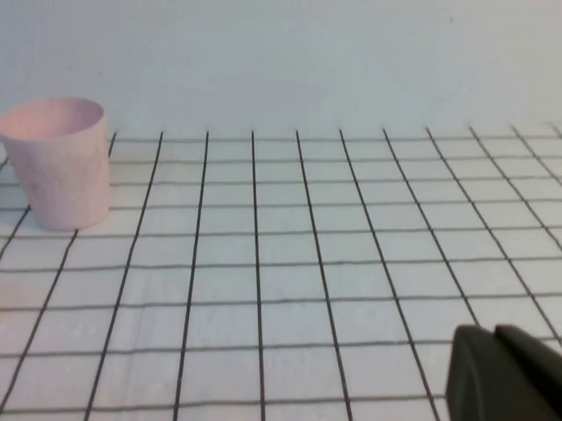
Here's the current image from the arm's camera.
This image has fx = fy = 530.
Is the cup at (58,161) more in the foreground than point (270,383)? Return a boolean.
False
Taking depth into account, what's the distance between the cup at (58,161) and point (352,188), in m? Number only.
0.265
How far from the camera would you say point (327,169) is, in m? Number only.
0.542
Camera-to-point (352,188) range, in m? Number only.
0.517
